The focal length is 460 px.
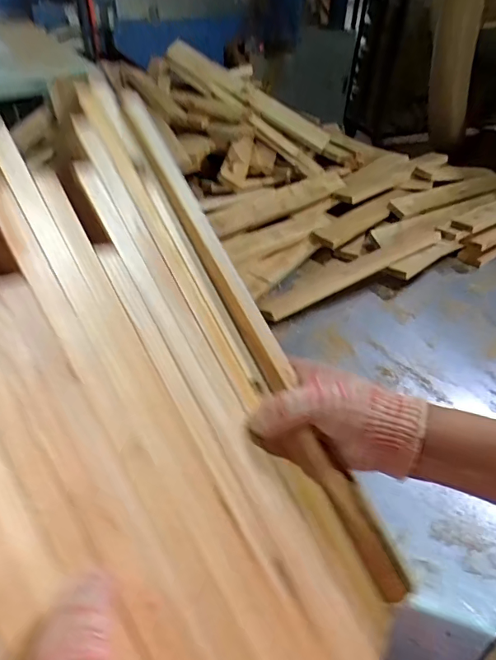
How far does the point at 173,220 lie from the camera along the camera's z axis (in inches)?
15.50

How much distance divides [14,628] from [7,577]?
21mm

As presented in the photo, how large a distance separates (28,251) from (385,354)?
71.7 cm

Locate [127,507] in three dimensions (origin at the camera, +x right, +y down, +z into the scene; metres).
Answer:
(-0.070, 0.103, 0.269)

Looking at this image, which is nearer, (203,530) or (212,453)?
(203,530)

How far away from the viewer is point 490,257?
118.3 centimetres

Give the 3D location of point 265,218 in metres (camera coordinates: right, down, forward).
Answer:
(0.045, -0.282, 1.170)

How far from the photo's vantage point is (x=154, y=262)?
14.29 inches

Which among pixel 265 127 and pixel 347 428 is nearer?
pixel 347 428

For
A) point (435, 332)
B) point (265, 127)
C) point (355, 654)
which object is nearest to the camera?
point (355, 654)

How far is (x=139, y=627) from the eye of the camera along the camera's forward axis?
0.811ft

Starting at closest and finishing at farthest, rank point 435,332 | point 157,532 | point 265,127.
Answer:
1. point 157,532
2. point 435,332
3. point 265,127

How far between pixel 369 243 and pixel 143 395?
1.029 metres

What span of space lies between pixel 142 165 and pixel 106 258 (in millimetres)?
111

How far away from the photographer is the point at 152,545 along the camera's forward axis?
0.269 metres

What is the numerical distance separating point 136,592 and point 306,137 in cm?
138.7

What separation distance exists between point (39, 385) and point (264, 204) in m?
0.984

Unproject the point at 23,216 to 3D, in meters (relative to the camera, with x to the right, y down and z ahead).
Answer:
(-0.146, -0.074, 0.300)

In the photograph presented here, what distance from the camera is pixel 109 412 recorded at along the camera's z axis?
0.287 metres

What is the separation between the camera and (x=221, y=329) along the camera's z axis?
0.378 m

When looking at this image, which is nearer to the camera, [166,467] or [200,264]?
[166,467]

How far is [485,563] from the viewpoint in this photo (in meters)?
0.582

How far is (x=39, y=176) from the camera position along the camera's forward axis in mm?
325
